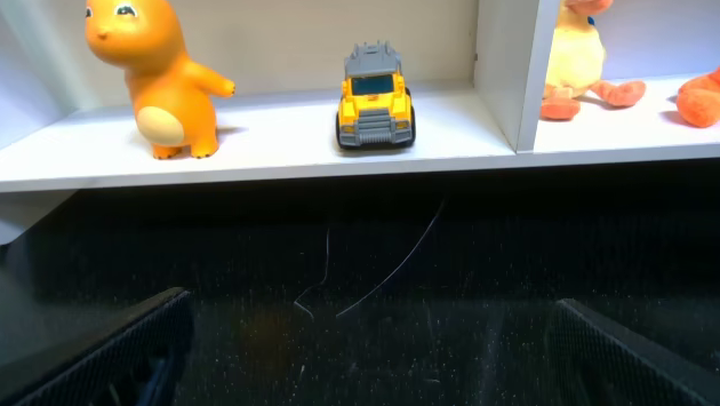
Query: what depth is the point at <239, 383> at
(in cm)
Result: 24.4
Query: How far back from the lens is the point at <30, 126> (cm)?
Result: 43.2
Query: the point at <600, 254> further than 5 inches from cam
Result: Yes.
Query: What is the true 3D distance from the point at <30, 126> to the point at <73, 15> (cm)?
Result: 14.5
